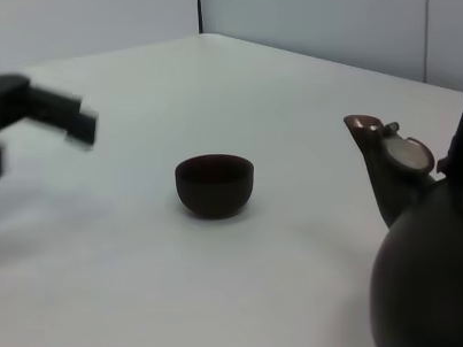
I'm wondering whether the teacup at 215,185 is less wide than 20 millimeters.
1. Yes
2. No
2
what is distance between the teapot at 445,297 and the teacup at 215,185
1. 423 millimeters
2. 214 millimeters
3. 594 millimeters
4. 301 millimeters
2
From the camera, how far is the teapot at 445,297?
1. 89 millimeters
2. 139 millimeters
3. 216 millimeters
3
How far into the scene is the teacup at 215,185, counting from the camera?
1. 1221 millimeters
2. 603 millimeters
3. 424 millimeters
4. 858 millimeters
3
